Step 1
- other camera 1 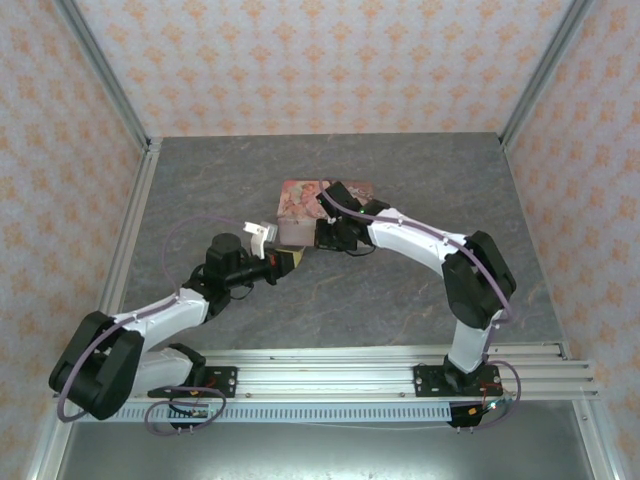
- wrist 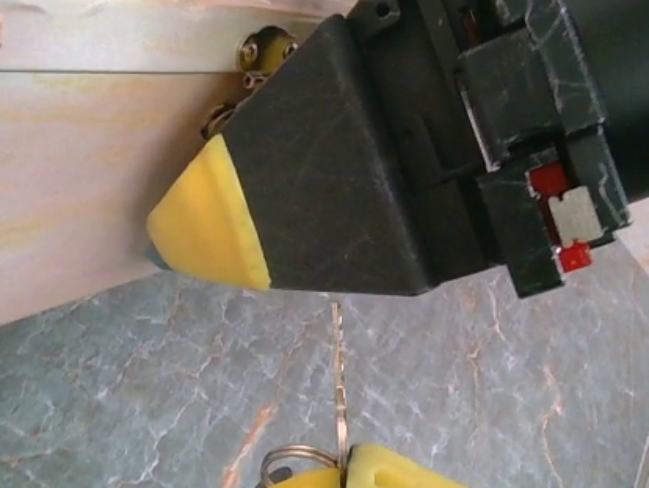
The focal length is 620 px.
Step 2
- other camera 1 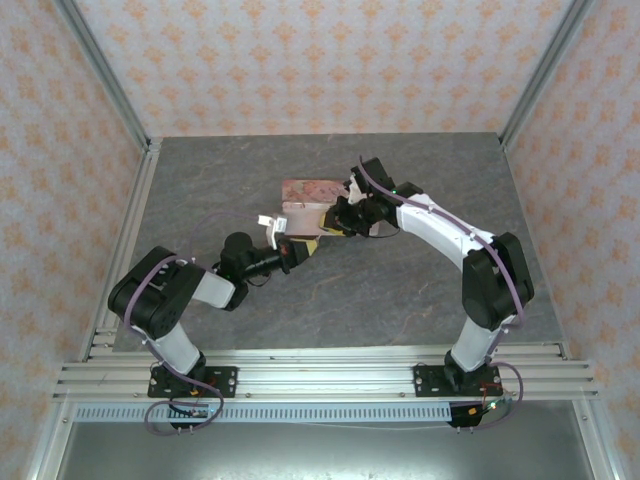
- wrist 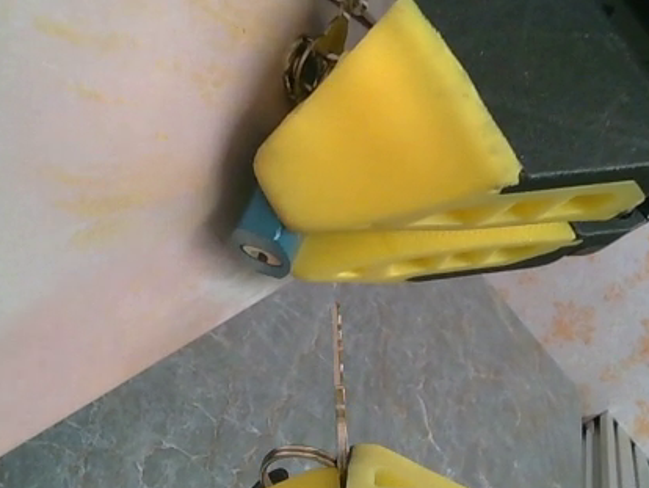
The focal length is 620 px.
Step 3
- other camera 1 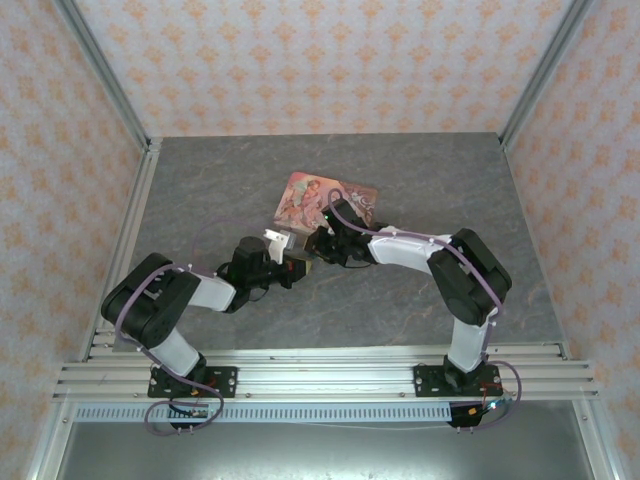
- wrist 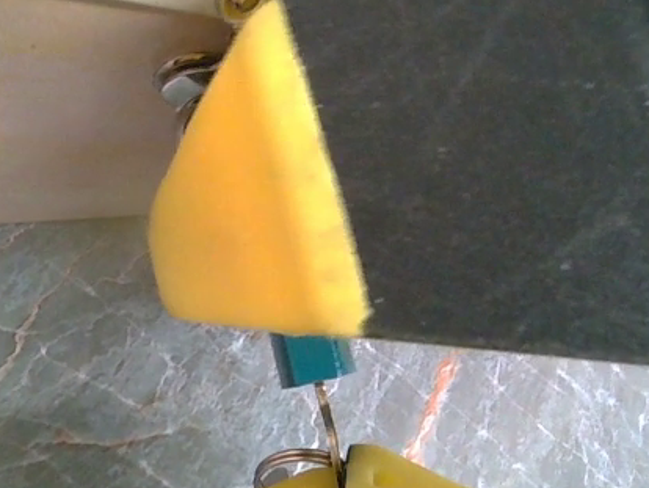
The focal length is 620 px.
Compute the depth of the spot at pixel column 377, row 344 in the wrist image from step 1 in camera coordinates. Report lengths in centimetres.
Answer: Looking through the camera, the spot at pixel column 377, row 344 in the wrist image from step 1 is about 32.2 cm away.
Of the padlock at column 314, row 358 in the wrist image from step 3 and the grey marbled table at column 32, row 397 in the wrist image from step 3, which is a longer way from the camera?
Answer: Of the padlock at column 314, row 358 in the wrist image from step 3 and the grey marbled table at column 32, row 397 in the wrist image from step 3, the one farther from the camera is the grey marbled table.
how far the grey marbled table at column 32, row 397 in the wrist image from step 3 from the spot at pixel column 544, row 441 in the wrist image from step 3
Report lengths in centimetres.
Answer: distance from the grey marbled table at column 32, row 397 in the wrist image from step 3 to the spot at pixel column 544, row 441 in the wrist image from step 3 is roughly 15.1 cm
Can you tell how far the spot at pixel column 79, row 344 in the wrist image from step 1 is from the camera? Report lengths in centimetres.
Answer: The z-distance from the camera to the spot at pixel column 79, row 344 in the wrist image from step 1 is 22.2 cm.
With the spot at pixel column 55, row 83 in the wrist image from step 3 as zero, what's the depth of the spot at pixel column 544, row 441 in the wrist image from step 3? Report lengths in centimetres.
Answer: Depth-wise, the spot at pixel column 544, row 441 in the wrist image from step 3 exceeds the spot at pixel column 55, row 83 in the wrist image from step 3 by 10.4 cm.
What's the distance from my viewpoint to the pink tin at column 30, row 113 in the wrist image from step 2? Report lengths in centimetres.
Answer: The image puts the pink tin at column 30, row 113 in the wrist image from step 2 at a depth of 7.3 cm.
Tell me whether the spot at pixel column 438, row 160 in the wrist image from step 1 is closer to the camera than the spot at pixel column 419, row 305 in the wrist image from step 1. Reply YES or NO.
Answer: YES
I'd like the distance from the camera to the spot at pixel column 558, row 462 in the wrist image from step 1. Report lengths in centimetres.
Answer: In camera coordinates, the spot at pixel column 558, row 462 in the wrist image from step 1 has a depth of 36.7 cm.
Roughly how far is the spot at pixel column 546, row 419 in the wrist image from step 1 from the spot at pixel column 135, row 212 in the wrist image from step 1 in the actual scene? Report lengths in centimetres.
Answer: From the spot at pixel column 546, row 419 in the wrist image from step 1 to the spot at pixel column 135, row 212 in the wrist image from step 1 it is 31.2 cm.
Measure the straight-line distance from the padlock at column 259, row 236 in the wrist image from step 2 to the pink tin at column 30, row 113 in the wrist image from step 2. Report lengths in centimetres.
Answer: A straight line from the padlock at column 259, row 236 in the wrist image from step 2 to the pink tin at column 30, row 113 in the wrist image from step 2 would be 3.9 cm long.
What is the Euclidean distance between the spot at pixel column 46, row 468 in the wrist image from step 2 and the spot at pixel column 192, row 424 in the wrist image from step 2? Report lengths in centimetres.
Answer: The spot at pixel column 46, row 468 in the wrist image from step 2 and the spot at pixel column 192, row 424 in the wrist image from step 2 sit about 6.4 cm from each other.
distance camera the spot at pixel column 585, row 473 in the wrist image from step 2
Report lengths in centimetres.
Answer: In camera coordinates, the spot at pixel column 585, row 473 in the wrist image from step 2 has a depth of 54.6 cm.
